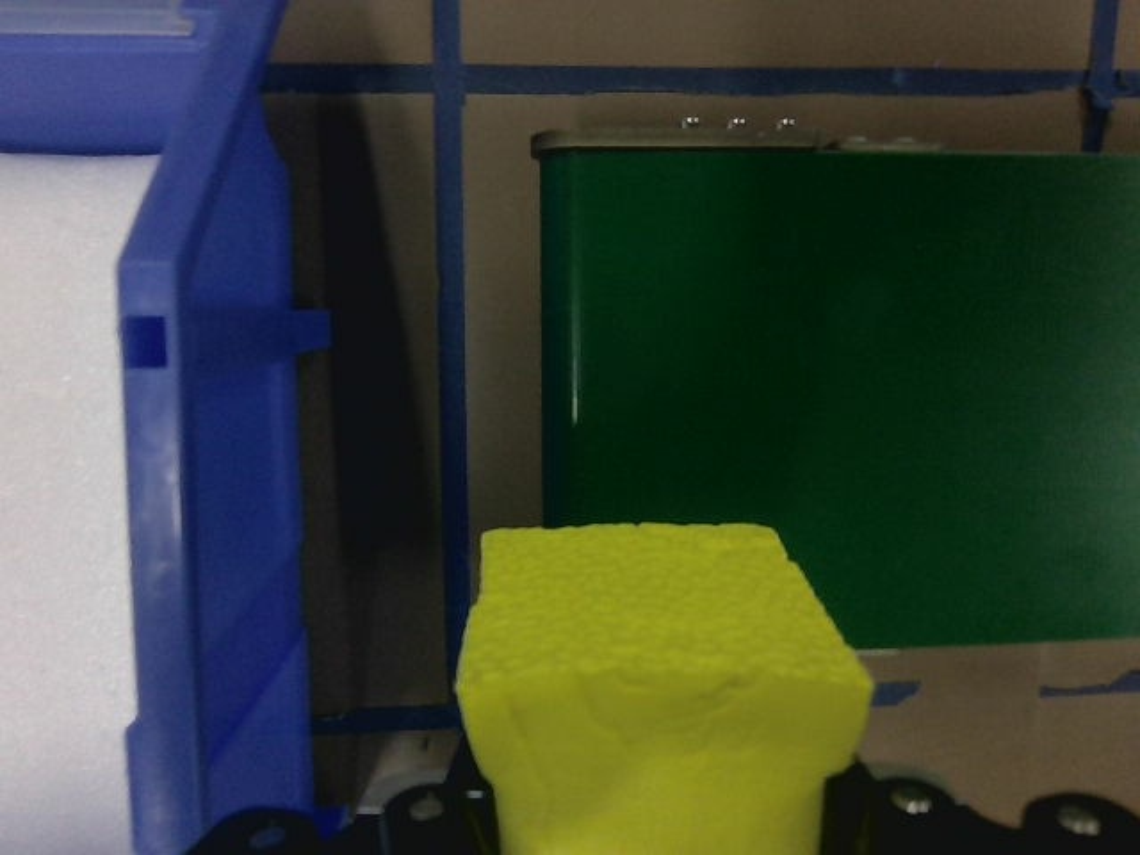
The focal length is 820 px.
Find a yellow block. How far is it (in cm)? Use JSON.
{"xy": [658, 686], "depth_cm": 11.4}
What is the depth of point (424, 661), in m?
0.32
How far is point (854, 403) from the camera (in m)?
0.24
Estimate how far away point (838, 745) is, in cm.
11.6
